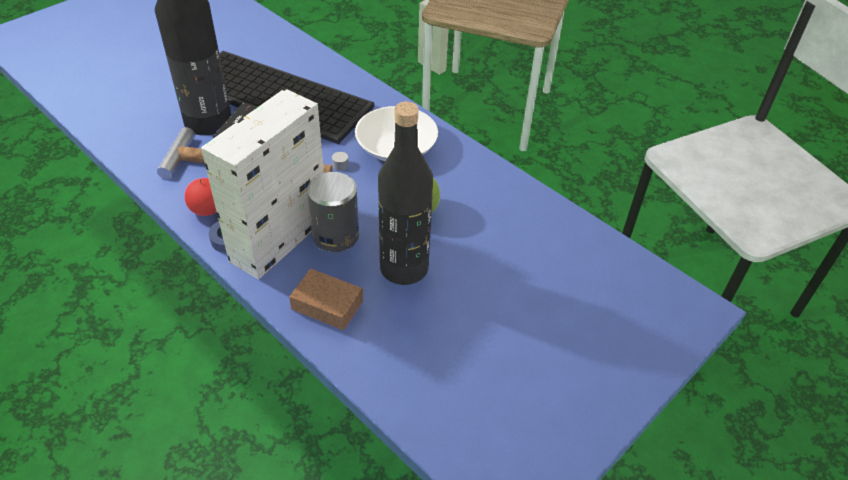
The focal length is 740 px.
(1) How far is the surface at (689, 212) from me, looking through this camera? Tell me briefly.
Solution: Maybe 251.6 centimeters.
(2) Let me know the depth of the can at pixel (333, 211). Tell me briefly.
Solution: Its depth is about 110.1 centimeters.
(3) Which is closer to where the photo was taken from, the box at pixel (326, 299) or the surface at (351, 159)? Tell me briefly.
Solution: The box at pixel (326, 299), it seems.
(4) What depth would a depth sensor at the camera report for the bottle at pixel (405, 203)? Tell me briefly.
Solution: Its depth is about 100.6 centimeters.
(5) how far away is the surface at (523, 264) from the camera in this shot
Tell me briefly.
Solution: Close to 116.7 centimeters.
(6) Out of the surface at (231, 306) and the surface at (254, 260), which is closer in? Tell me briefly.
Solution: It looks like the surface at (254, 260) is nearer.
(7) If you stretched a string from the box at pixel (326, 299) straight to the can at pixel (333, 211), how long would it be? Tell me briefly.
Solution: Roughly 13.2 centimeters.
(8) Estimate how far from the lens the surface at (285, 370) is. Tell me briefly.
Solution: I'd say 204.2 centimeters.
